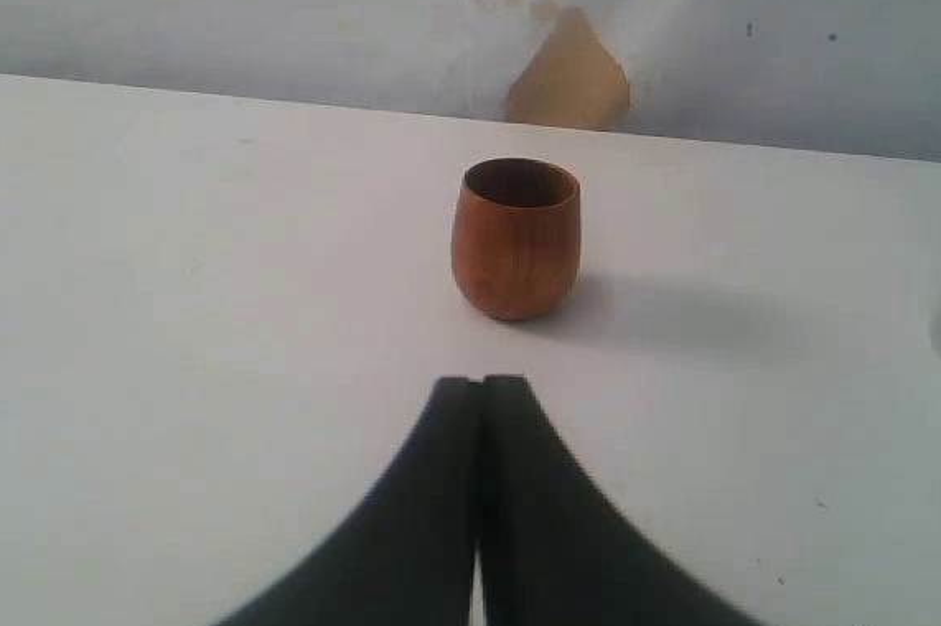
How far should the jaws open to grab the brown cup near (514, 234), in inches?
2.7

